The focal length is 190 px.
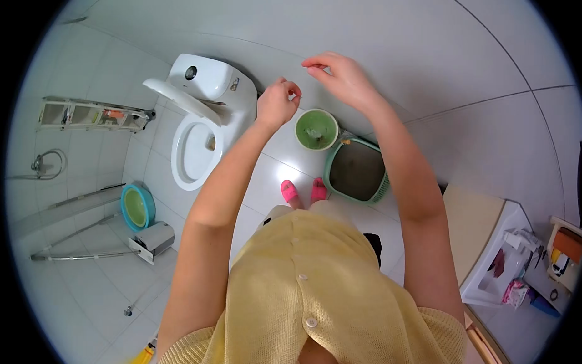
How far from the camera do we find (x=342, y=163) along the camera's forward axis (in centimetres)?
124.0

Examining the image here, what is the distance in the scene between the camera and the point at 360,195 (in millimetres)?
1199

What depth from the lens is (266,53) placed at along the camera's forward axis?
0.90 metres

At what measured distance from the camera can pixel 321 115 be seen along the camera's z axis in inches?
39.17

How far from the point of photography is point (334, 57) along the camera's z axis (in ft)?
0.84

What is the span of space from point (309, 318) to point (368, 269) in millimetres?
111

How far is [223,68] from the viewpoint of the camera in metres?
0.64

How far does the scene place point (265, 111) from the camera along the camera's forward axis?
1.105 ft

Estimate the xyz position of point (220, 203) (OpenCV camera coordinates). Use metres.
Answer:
(-0.105, 0.032, 0.275)

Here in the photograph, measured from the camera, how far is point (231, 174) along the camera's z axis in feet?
0.94

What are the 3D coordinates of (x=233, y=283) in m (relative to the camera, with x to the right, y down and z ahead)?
(-0.075, 0.130, 0.215)

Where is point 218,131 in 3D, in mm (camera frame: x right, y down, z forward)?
(-393, -271, 964)

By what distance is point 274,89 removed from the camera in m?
0.34
